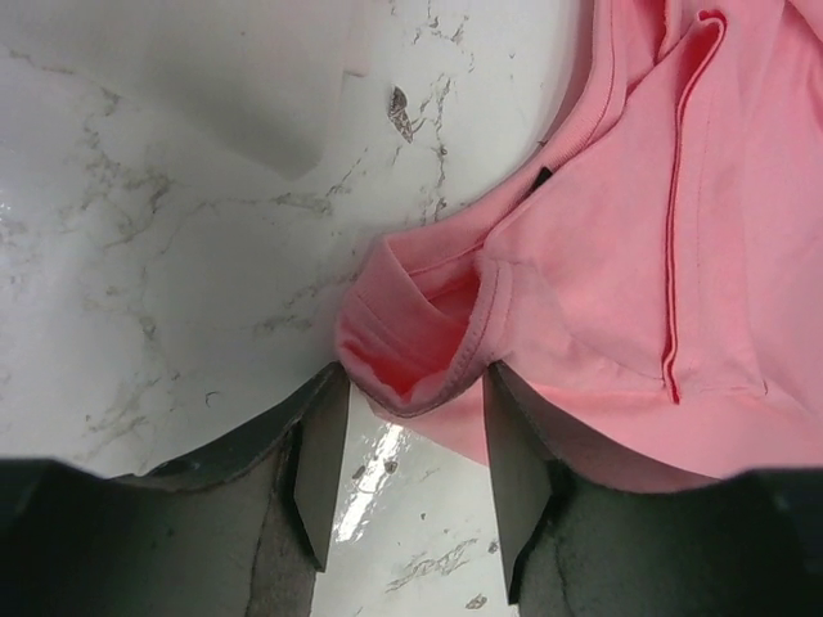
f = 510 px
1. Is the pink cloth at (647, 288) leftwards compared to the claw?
Nope.
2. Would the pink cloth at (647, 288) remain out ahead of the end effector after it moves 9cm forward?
Nope.
